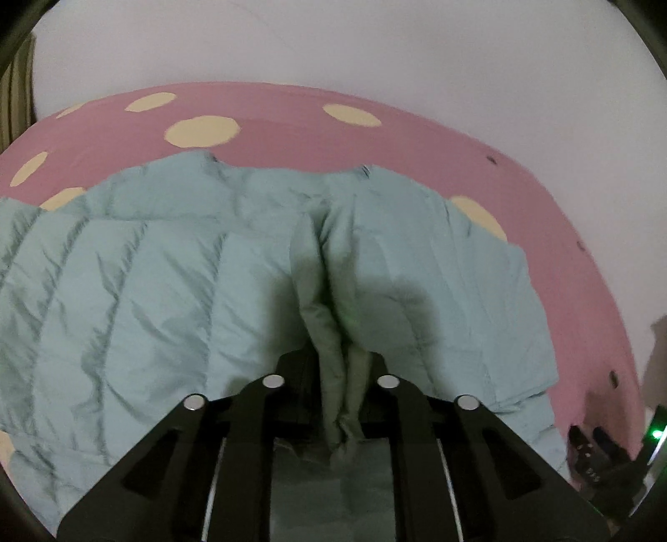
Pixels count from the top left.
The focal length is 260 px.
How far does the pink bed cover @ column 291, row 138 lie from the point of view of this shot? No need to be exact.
The pink bed cover @ column 291, row 138 appears at a camera distance of 32cm.
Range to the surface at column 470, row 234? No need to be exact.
In this image, the depth of the surface at column 470, row 234 is roughly 23cm.
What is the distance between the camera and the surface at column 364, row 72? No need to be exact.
The surface at column 364, row 72 appears at a camera distance of 47cm.
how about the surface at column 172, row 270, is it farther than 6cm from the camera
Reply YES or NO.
YES
